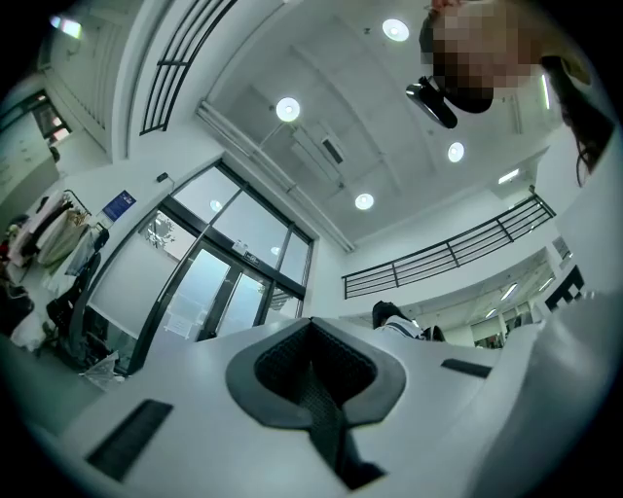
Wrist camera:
(1) Which lies at the greater depth: the surface at x=348, y=182 or the surface at x=250, y=296?
Solution: The surface at x=348, y=182 sits farther back.
(2) Looking at this photo, what's the depth of the surface at x=207, y=135 in meters? A rough figure will do.
Solution: Roughly 2.5 meters from the viewpoint.
(3) Checking: how far is the surface at x=350, y=298 from my camera right now in meters? A rough figure will do.
Solution: Depth: 4.1 meters.
(4) Determine whether the surface at x=278, y=185 or the surface at x=217, y=152 is closer to the camera.
Solution: The surface at x=217, y=152.
(5) From the camera, how far is the surface at x=271, y=190 in meters? A rough figure will do.
Solution: It's roughly 3.5 meters from the lens.
